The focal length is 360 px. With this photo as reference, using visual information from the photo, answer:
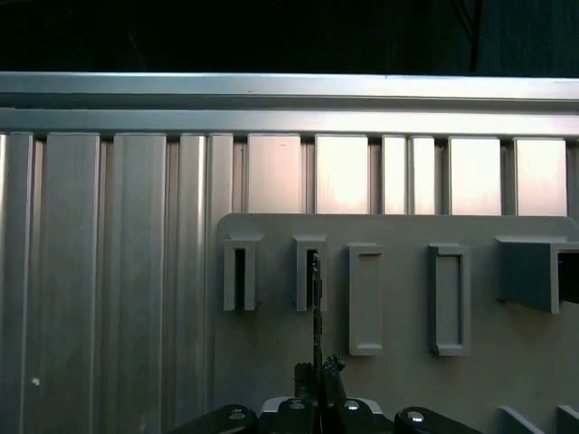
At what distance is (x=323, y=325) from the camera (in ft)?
0.65

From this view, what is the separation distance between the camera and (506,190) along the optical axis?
0.698ft

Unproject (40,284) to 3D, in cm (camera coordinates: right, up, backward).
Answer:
(-14.3, -3.6, -20.5)

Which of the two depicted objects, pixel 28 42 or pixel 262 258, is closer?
pixel 262 258

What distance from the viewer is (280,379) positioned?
20.0 centimetres

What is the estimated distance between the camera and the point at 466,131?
211mm

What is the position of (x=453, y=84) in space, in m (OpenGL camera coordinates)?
(0.098, 0.082, -0.211)

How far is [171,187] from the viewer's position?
0.686 feet

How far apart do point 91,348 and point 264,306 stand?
0.337 ft

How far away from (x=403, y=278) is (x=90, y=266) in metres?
0.18

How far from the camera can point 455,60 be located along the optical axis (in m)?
1.00

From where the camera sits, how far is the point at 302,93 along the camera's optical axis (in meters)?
0.21

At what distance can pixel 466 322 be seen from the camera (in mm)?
189

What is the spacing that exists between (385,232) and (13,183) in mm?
218

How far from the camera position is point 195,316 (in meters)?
0.20

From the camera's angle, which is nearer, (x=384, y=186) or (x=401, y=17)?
(x=384, y=186)

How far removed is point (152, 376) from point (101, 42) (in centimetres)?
107.2

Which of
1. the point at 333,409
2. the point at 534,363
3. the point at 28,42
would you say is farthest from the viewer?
the point at 28,42

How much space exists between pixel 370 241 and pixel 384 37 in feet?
3.22

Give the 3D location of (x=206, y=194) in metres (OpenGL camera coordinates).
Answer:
(-0.047, 0.016, -0.209)

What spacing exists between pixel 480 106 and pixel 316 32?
908mm

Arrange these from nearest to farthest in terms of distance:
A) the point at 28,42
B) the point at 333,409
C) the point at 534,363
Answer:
the point at 333,409
the point at 534,363
the point at 28,42

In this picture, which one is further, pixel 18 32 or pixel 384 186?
pixel 18 32
